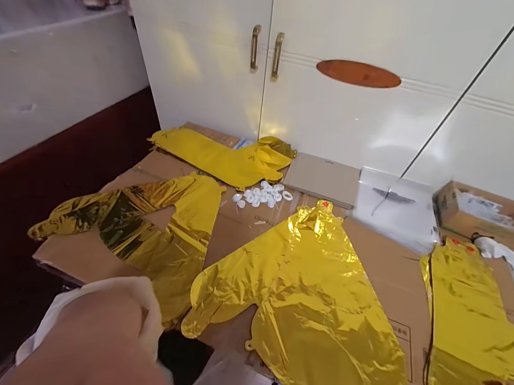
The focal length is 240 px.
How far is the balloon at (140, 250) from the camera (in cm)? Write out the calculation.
Edges: (51, 213), (190, 306)
True size ≈ 39.4 cm
Size in pixels = √((190 - 51)² + (306 - 213)²) = 167 px
Distance = focal length × true size / size in pixels = 240 × 39.4 / 167 = 56.6 cm
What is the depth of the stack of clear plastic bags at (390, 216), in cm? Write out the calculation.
Edges: (352, 213), (438, 239)
True size ≈ 24.8 cm
Size in pixels = √((438 - 352)² + (239 - 213)²) = 90 px
Distance = focal length × true size / size in pixels = 240 × 24.8 / 90 = 66.1 cm
